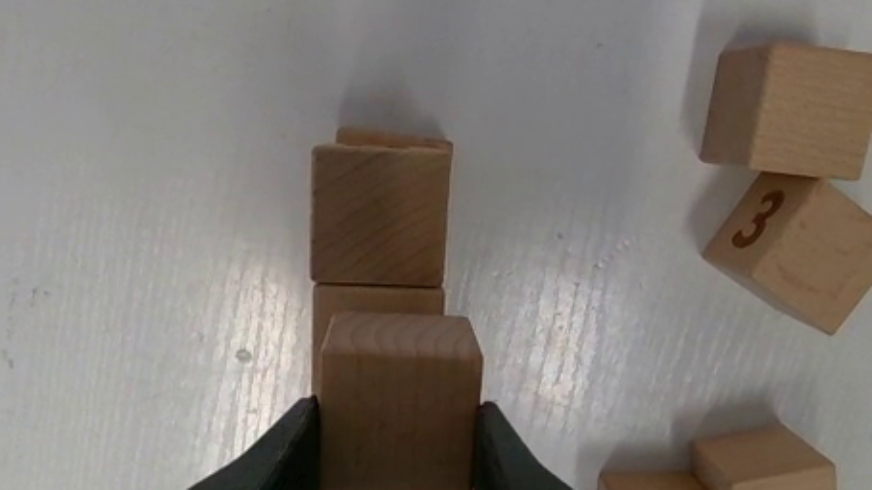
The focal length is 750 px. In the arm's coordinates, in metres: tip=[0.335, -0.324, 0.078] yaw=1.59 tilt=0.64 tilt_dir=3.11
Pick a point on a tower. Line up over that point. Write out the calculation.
Tower: at (377, 214)
Spot straight below the gripper: (397, 415)
Gap right in the image ~ -0.005 m
Gap up in the image ~ 0.037 m
Image right, in the arm's axes = (cos(yaw), sin(yaw)) = (cos(1.59), sin(1.59)) = (-0.019, 1.000)
Image up, in the arm's axes = (-sin(yaw), cos(yaw)) = (-1.000, -0.019)
Move = gap right * image right + gap up * image up = -0.005 * (-0.019, 1.000) + 0.037 * (-1.000, -0.019) = (-0.037, -0.006) m
New position = tip + move = (0.335, -0.324) + (-0.037, -0.006) = (0.298, -0.330) m
Length of the move = sqrt((-0.037)**2 + (-0.006)**2) = 0.037 m
Lined up before the move (within 0.02 m)? 0.037 >= 0.02, so no
